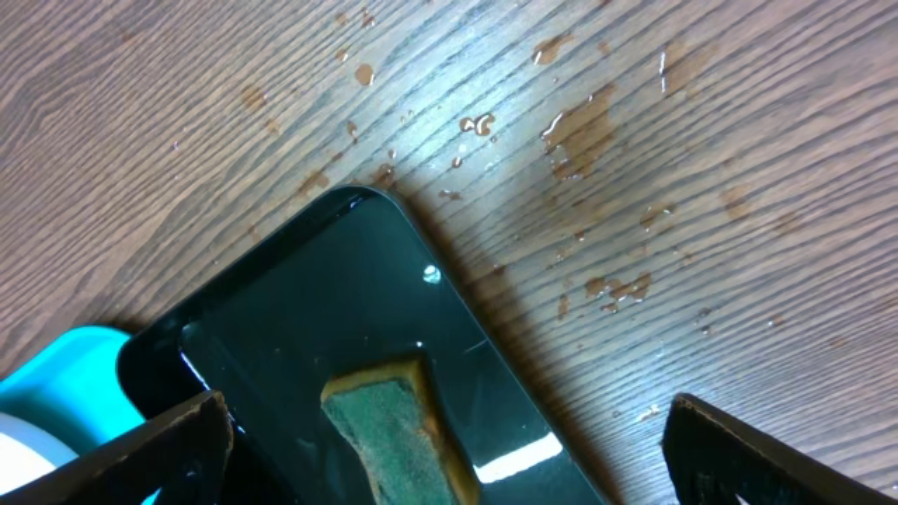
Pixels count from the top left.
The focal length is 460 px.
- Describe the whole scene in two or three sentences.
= A black tray with a worn green and yellow sponge in it sits on a wood-grain surface dotted with drops of water. Part of a bright blue container and a smooth white object show at the lower left. Two dark gripper fingers reach in from the bottom corners.
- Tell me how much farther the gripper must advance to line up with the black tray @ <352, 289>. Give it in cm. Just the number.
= 14.5
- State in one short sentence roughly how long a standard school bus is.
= A full-size school bus is usually about 11 to 12 metres long.
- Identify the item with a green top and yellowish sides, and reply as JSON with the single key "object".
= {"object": "sponge"}
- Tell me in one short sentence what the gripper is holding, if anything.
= The gripper's jaws are open and it isn't holding anything.
